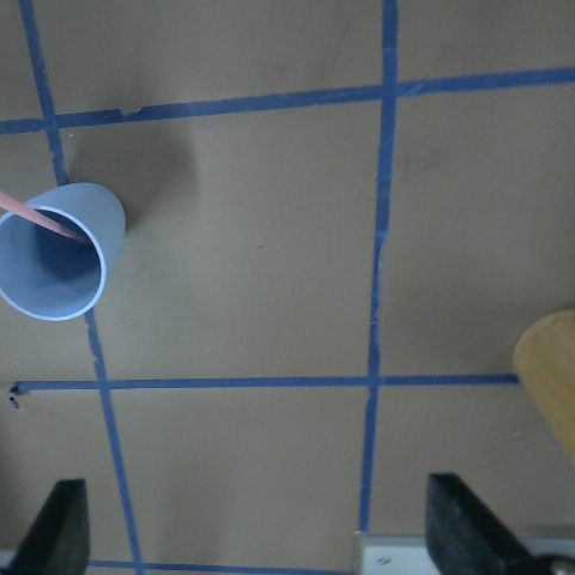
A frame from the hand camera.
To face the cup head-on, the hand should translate 13.0 cm left and 4.4 cm up.
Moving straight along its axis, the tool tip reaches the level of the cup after 25.0 cm.
